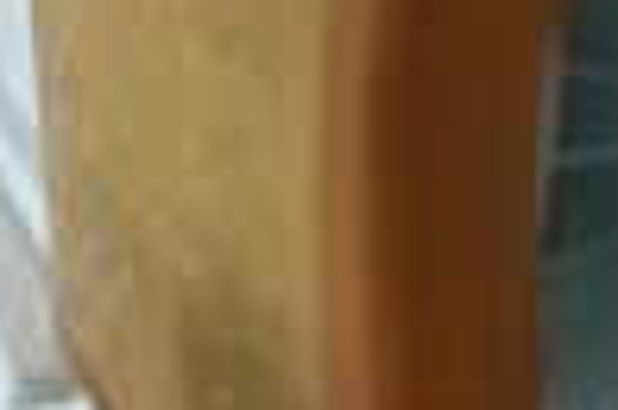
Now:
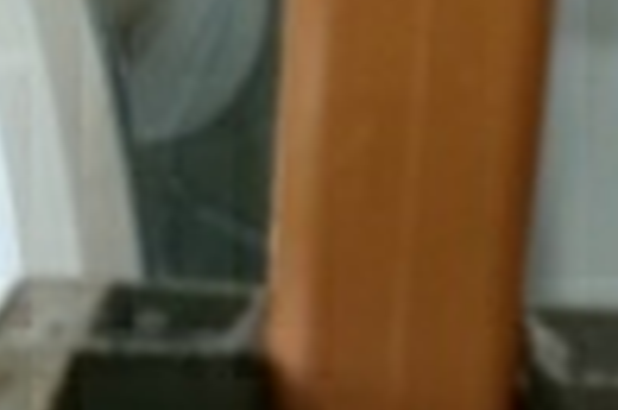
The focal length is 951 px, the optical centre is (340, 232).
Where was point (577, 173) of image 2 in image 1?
out of view
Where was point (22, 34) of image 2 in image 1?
out of view
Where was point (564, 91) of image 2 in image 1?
out of view
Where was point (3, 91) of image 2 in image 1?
out of view
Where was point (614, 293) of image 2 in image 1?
out of view
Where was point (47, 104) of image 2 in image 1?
out of view
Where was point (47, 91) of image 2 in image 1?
out of view
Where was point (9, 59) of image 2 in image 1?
out of view
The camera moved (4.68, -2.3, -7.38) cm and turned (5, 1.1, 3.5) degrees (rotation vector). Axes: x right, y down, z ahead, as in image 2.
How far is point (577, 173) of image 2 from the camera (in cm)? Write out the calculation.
Same point in image 1: out of view, so can't triangulate
Depth by eye ~ 18.5 cm
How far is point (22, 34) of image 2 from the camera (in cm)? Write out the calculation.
Same point in image 1: out of view, so can't triangulate
Depth by eye ~ 14.6 cm
